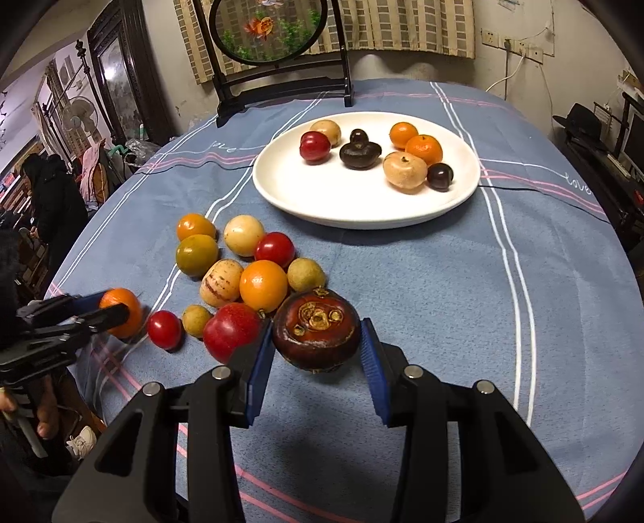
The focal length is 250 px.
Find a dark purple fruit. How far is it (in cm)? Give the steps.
Position in the image: (316, 326)
Edges: (288, 297), (343, 362)
Apparent span = sqrt((343 - 288)^2 + (362 - 297)^2) = 85 px
True span ≈ 4.0 cm
Distance = focal length * true span / apparent span = 250 * 4.0 / 85 = 11.8 cm
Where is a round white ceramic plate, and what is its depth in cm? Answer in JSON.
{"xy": [327, 193], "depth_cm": 25.3}
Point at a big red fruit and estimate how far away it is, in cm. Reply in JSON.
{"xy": [236, 324], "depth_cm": 14.1}
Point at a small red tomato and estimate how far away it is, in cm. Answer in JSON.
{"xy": [164, 326], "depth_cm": 15.8}
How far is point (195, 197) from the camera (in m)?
0.290
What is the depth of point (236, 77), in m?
1.047
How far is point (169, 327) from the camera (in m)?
0.160
